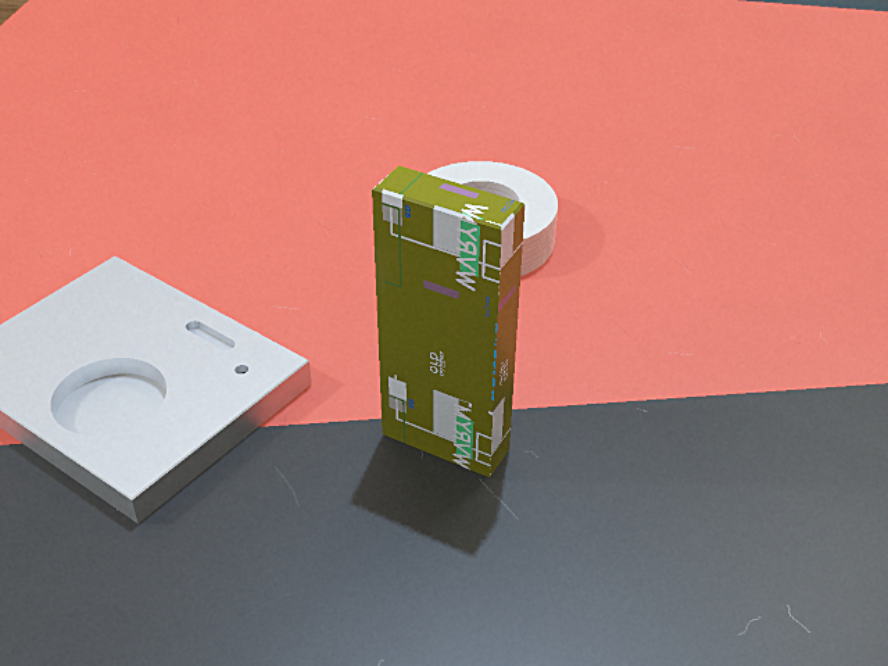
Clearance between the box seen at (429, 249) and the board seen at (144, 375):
4 cm
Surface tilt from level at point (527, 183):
0 deg
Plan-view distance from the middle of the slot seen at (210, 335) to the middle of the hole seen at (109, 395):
4 cm
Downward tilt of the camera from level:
40 deg
